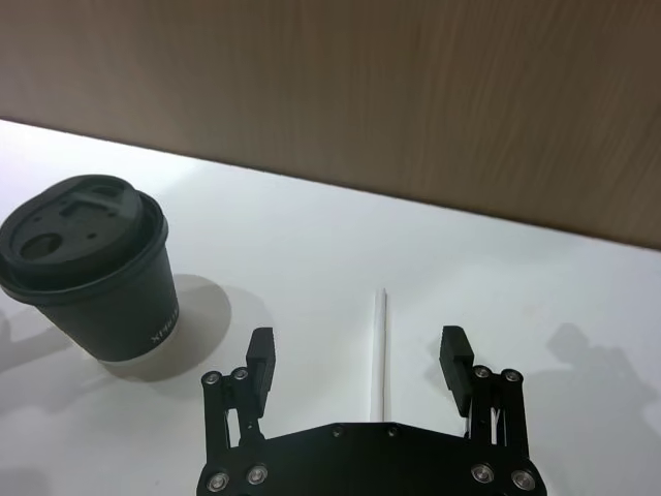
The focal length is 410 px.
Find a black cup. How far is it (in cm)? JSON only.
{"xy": [84, 255], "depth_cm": 19.9}
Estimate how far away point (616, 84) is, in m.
0.280
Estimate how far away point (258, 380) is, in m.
0.149
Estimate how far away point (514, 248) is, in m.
0.358
